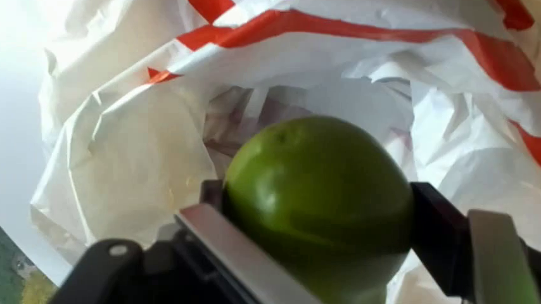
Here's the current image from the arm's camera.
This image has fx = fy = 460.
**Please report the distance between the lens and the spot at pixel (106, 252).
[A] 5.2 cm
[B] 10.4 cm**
[B]

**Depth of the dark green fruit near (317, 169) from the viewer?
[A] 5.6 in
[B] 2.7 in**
[A]

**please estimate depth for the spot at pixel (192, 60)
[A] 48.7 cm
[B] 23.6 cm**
[B]

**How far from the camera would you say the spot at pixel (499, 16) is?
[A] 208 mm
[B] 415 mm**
[A]

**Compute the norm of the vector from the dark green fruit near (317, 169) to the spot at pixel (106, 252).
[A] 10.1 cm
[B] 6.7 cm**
[B]

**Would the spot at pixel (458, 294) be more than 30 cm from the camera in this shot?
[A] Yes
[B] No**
[B]

